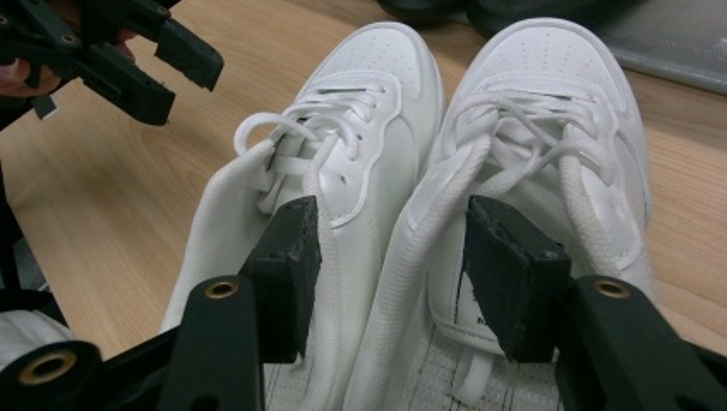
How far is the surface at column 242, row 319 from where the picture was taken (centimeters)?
6.0 cm
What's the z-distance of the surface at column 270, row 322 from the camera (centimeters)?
7.3 cm
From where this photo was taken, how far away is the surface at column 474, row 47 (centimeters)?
29.4 cm
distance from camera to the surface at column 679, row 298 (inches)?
6.8 in
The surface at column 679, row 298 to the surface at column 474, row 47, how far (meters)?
0.217 m
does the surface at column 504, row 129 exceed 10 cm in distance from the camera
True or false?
true
